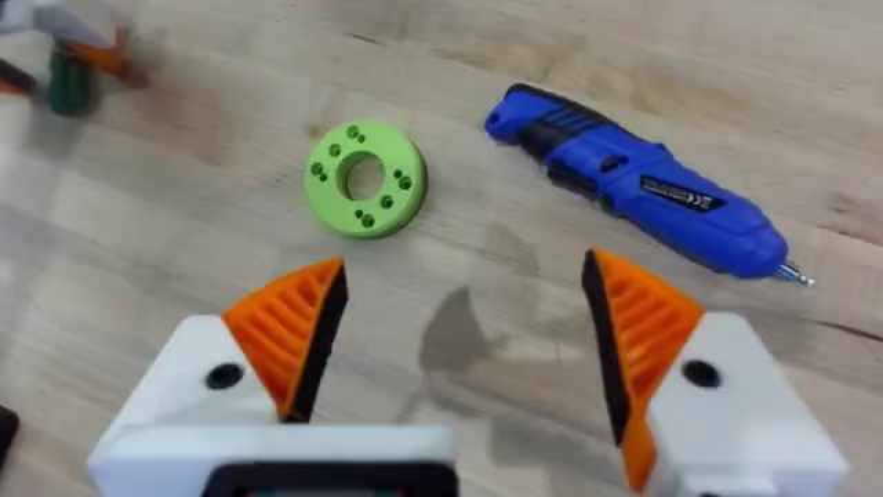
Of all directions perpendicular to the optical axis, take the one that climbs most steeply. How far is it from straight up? 78°
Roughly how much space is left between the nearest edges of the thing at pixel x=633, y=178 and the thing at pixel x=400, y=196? 5.1 cm
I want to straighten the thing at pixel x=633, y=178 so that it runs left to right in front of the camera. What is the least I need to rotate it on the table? 35°
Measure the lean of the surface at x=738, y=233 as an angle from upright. 73°
